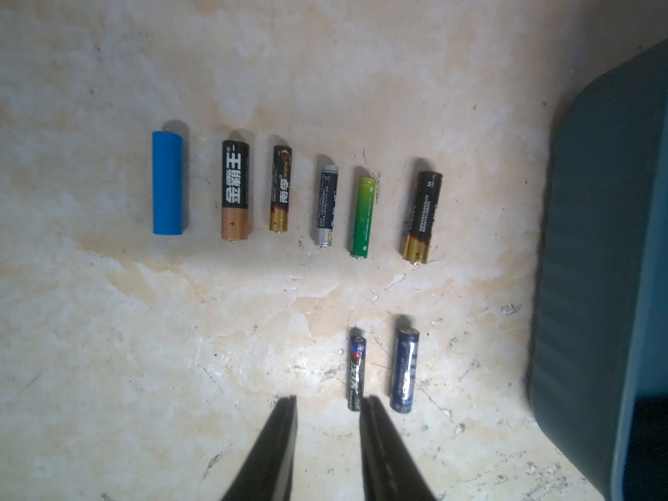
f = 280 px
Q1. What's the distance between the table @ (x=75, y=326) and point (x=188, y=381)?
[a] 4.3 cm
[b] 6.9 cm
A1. [b] 6.9 cm

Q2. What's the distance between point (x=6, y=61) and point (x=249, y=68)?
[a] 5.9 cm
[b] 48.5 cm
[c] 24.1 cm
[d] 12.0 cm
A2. [d] 12.0 cm

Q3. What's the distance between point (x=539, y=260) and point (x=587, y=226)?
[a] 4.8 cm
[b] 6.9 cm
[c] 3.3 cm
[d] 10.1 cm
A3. [a] 4.8 cm

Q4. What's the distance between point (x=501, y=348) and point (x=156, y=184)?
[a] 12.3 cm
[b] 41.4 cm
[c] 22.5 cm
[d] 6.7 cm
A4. [c] 22.5 cm

